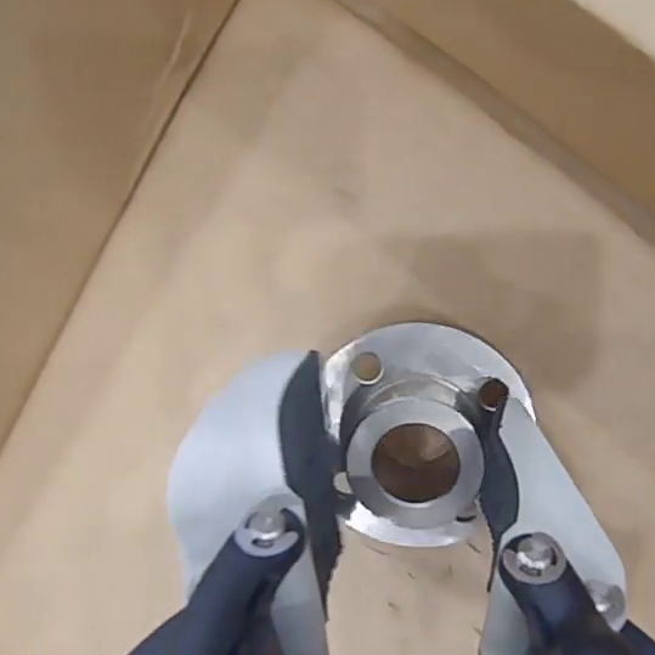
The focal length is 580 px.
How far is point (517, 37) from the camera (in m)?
0.088
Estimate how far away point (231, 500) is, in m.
0.096
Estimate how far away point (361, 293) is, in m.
0.146
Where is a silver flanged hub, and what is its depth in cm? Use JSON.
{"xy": [410, 395], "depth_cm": 12.5}
